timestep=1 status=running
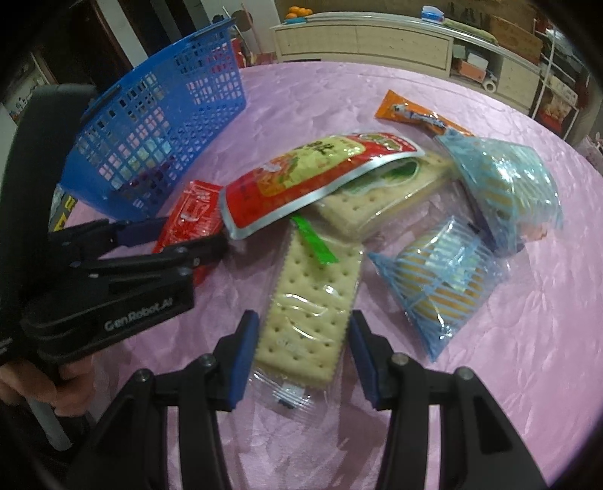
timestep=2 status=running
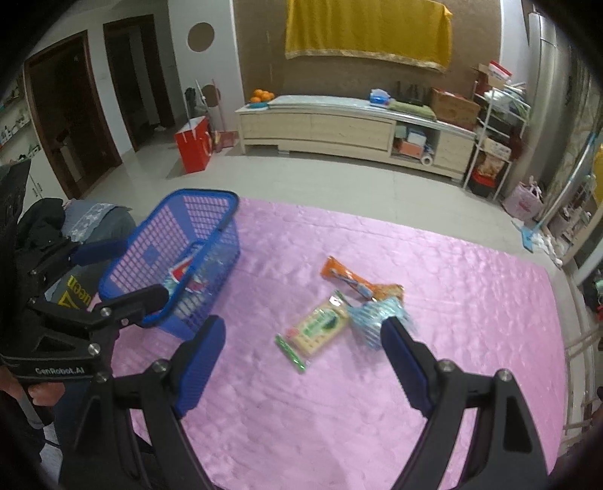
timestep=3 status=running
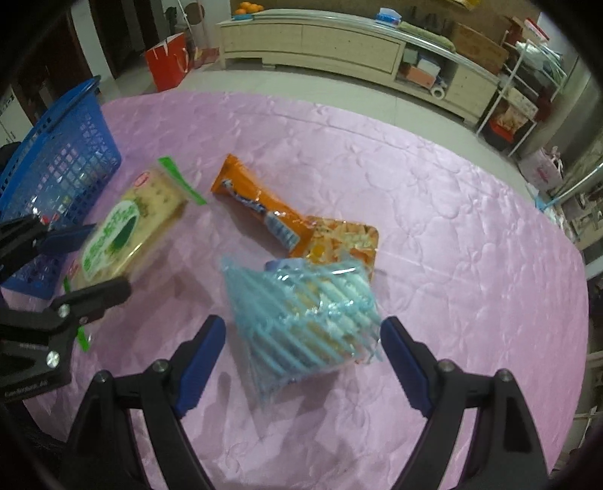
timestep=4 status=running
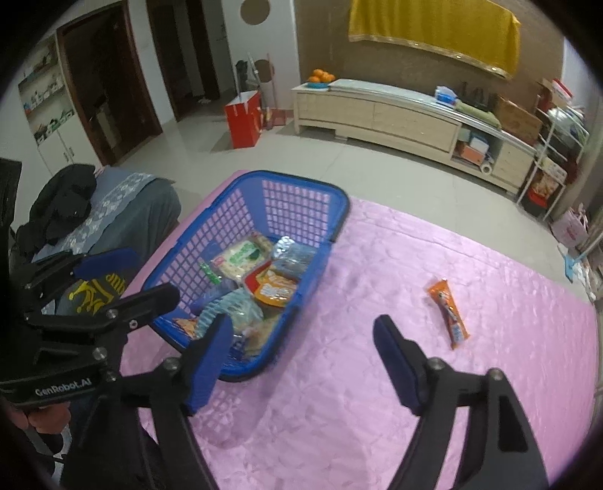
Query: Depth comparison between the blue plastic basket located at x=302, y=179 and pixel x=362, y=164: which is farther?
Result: pixel x=362, y=164
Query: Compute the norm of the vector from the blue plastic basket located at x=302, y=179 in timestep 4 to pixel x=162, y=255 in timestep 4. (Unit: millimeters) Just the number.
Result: 293
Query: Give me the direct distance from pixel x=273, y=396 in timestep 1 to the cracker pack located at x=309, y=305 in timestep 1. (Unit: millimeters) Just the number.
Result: 52
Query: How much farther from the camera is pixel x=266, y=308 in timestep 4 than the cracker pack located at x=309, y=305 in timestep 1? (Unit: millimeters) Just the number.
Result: 164
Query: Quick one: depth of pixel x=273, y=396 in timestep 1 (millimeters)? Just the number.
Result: 104
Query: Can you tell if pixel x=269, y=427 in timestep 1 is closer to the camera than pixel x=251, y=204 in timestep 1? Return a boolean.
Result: True
